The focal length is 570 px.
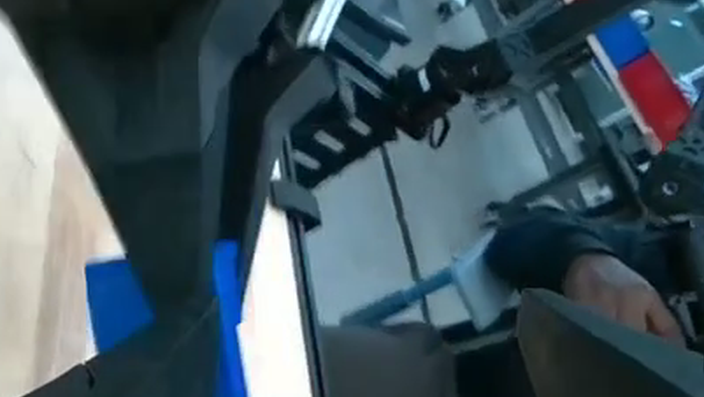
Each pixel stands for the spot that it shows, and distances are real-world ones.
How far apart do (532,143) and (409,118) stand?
2904mm

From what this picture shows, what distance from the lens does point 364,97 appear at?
2.199 ft

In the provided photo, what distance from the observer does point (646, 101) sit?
2753 mm

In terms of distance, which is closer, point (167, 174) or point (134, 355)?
point (134, 355)

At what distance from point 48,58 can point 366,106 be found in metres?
0.572

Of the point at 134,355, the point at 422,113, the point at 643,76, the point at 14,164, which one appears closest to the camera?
the point at 134,355

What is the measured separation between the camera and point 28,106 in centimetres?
30.4

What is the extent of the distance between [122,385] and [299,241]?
37.6 cm

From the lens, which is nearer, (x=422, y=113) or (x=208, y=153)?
(x=208, y=153)

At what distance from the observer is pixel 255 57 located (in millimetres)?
163

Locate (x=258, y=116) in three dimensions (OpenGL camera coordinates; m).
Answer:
(-0.026, 0.022, -0.155)

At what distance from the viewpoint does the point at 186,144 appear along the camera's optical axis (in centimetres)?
11.8

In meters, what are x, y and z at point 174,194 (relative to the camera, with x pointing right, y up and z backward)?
(-0.038, 0.001, -0.119)

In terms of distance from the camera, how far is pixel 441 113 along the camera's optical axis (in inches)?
28.22

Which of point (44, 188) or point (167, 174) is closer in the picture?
point (167, 174)

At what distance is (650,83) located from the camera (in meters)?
2.773

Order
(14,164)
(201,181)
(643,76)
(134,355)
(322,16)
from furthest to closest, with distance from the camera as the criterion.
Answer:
(643,76)
(322,16)
(14,164)
(201,181)
(134,355)

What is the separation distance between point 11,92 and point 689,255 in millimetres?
569

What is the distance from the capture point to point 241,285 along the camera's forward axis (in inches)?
5.50

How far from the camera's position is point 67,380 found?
68 mm

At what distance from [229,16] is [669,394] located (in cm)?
10.2

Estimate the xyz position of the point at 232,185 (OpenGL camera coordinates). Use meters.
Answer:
(-0.031, 0.003, -0.148)
